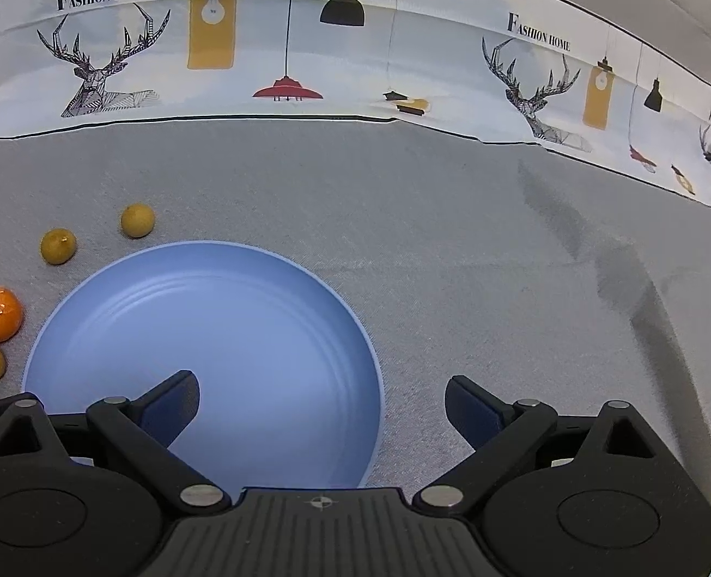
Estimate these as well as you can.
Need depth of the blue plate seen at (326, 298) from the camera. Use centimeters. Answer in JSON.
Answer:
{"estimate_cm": 24.8}
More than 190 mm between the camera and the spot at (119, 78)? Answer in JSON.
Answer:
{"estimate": true}
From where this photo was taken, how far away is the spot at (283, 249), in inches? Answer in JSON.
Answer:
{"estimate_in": 11.8}
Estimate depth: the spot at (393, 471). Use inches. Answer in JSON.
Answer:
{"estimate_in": 8.3}
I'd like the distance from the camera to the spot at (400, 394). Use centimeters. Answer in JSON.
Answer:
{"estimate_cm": 24.3}
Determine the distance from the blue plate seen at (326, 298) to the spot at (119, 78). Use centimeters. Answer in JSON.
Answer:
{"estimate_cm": 42.7}
